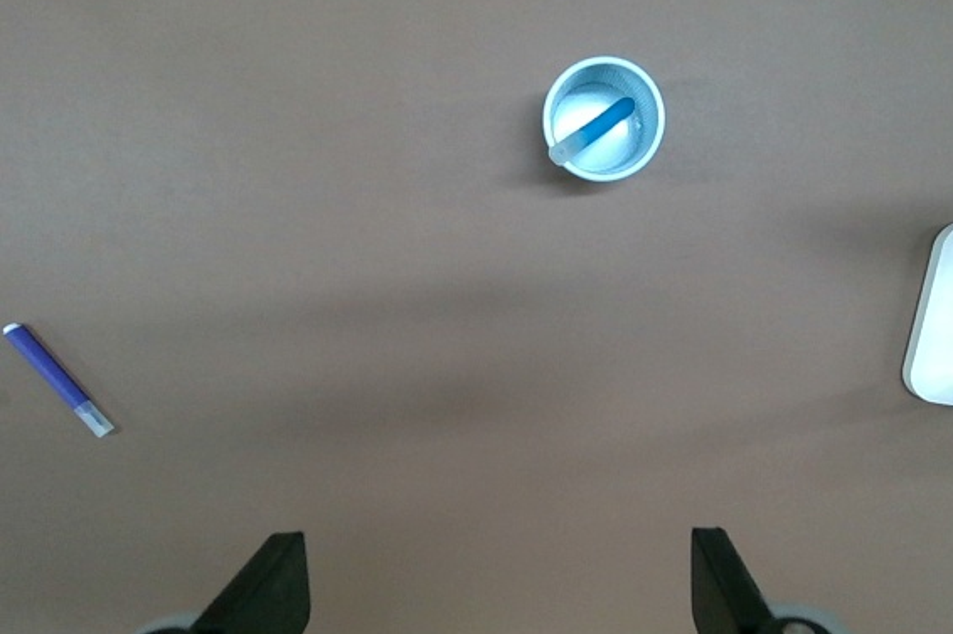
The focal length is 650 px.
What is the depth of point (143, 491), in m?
0.638
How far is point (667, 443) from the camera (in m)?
0.620
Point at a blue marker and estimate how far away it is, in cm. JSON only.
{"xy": [17, 333], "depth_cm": 60.1}
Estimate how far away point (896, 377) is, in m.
0.606
